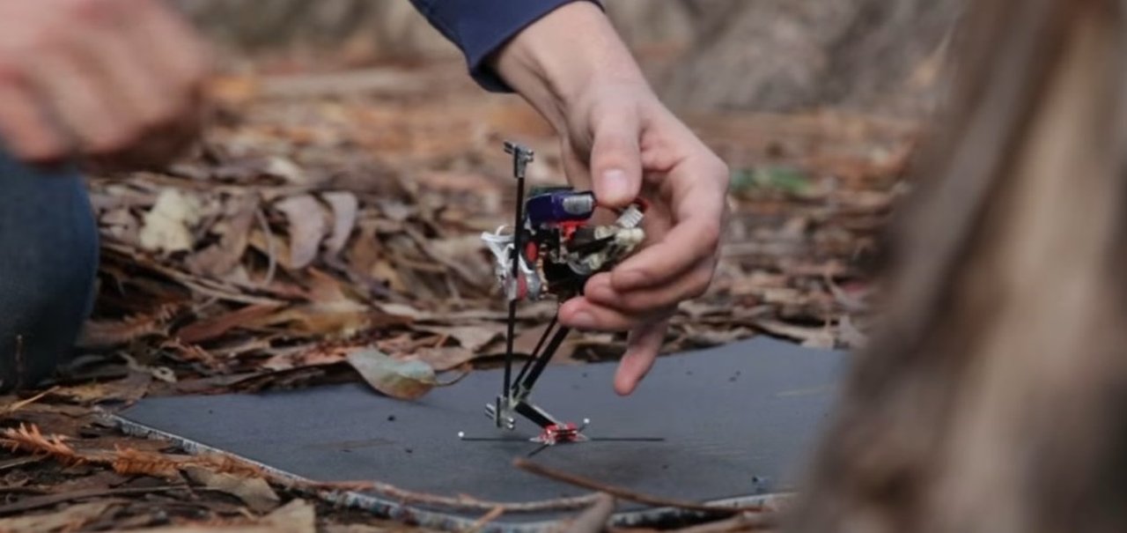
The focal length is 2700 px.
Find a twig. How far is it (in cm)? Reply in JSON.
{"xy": [452, 501], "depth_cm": 138.9}
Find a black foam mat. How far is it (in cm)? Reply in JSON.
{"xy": [421, 444], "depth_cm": 155.5}
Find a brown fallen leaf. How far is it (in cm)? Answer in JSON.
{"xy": [224, 322], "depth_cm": 196.6}
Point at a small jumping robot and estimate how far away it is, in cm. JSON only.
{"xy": [546, 273], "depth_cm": 151.8}
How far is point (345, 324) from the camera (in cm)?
202.7
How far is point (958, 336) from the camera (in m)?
1.033
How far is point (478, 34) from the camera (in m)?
1.734
